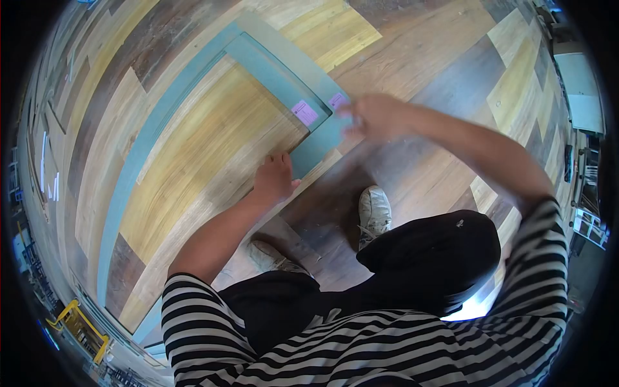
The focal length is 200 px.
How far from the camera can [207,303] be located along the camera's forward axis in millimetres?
184

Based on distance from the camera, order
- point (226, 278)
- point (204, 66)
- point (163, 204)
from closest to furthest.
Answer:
point (204, 66), point (163, 204), point (226, 278)

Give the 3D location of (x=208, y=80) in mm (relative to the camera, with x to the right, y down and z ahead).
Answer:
(-296, -298, 455)

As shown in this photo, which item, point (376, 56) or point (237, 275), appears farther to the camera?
point (237, 275)

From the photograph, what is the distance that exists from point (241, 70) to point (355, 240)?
1.942 feet

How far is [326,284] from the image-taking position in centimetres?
62.6

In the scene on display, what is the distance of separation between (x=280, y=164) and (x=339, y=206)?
0.684ft

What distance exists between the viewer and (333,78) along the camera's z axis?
0.47m

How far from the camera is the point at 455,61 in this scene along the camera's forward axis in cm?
45.6

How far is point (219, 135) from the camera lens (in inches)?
19.52

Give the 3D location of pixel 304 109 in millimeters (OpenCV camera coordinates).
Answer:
(-18, -189, 474)

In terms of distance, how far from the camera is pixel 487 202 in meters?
0.60

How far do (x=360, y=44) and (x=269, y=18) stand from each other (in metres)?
0.28

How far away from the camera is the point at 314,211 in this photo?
556mm

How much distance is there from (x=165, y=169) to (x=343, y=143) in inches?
21.65

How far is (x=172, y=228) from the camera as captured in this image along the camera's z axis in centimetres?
54.3

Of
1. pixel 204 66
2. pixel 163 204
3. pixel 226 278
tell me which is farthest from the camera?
pixel 226 278

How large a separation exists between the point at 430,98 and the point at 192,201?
0.80 meters

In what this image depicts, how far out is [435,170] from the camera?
55.3 centimetres

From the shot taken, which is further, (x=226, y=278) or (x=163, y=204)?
(x=226, y=278)

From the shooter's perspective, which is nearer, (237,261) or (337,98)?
(337,98)

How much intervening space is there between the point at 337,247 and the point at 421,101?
0.52 meters

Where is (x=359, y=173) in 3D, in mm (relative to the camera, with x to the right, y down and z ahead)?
(131, -29, 536)
